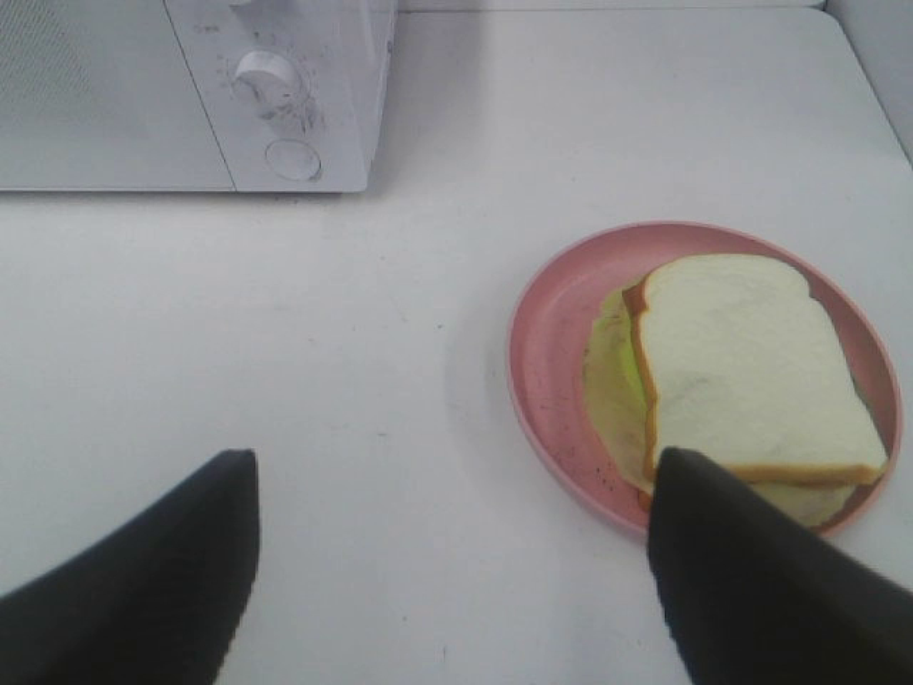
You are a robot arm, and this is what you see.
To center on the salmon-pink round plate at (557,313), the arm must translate right.
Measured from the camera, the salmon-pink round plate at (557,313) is 44.2 cm away.
